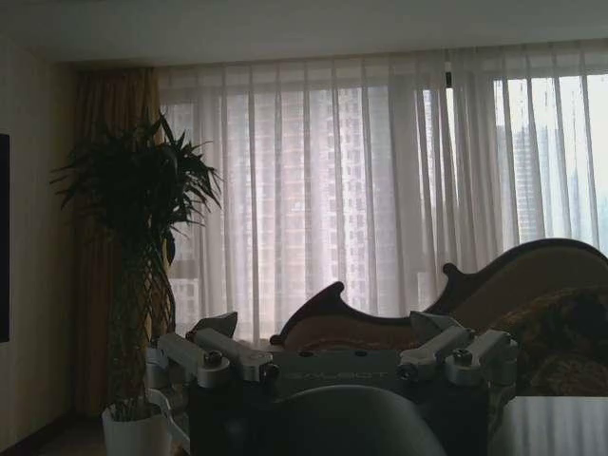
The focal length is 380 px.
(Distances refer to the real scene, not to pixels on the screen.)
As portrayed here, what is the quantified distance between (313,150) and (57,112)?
158.8 cm

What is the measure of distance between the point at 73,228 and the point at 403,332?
210.1cm

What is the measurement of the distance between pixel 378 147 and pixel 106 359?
216.3 cm

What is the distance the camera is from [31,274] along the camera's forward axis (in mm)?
2051

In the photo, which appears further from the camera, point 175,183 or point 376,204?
point 376,204

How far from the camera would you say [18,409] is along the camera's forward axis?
6.392 ft

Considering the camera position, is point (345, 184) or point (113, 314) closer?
point (113, 314)

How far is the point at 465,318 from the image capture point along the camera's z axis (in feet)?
5.676

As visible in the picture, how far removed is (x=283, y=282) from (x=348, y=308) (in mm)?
673

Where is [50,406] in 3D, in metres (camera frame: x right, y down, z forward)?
(-1.482, 1.011, 2.164)

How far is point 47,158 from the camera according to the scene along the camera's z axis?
7.128ft

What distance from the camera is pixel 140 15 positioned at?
1.785m

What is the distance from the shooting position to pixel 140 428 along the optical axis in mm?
1591

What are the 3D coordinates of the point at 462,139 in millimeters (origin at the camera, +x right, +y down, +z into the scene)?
(1025, -611, 2426)

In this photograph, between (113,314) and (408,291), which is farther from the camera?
(408,291)

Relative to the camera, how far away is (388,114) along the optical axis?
2.446m

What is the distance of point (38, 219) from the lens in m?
2.102

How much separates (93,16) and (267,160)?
1.174m

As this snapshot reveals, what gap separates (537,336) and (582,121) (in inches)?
65.96

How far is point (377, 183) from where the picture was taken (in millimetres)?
2422

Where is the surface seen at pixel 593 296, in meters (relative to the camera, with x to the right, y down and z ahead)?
(1.166, 0.259, 1.497)
